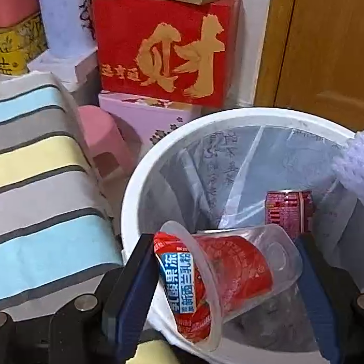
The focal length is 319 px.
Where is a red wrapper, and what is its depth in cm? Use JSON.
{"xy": [190, 286], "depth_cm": 9.6}
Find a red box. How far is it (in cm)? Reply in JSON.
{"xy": [166, 51], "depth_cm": 81.6}
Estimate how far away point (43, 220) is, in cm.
20.2
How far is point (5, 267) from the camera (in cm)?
16.9
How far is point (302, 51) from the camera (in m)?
0.86
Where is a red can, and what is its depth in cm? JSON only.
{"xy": [288, 209], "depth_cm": 30.7}
